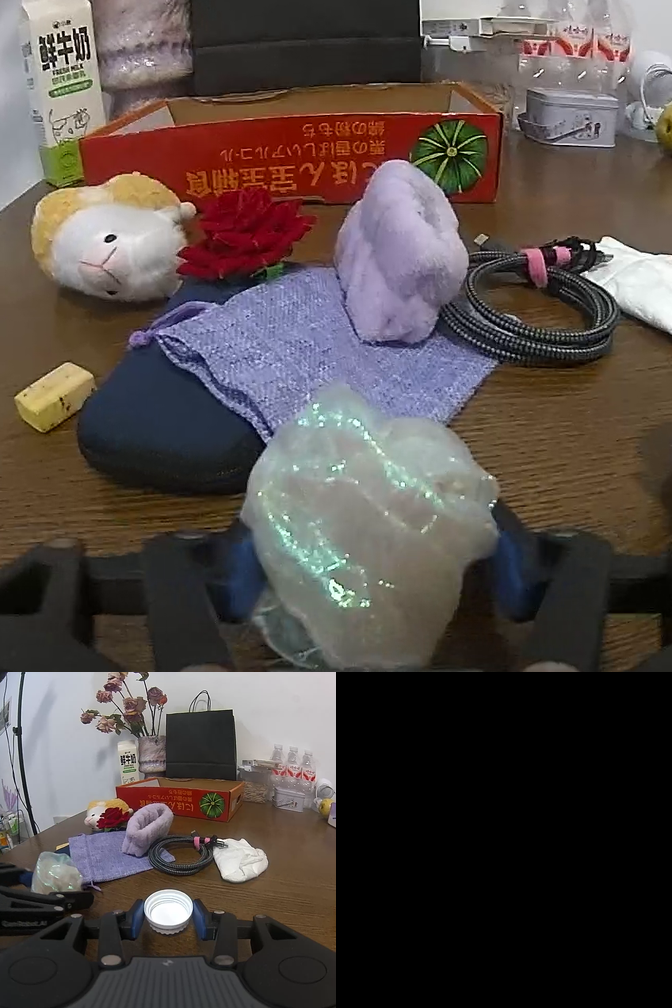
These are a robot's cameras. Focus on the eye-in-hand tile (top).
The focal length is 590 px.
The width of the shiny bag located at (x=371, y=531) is 4.9 centimeters.
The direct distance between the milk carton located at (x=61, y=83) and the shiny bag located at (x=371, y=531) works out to 61.7 centimeters.
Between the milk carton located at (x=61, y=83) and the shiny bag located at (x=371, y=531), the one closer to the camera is the shiny bag.
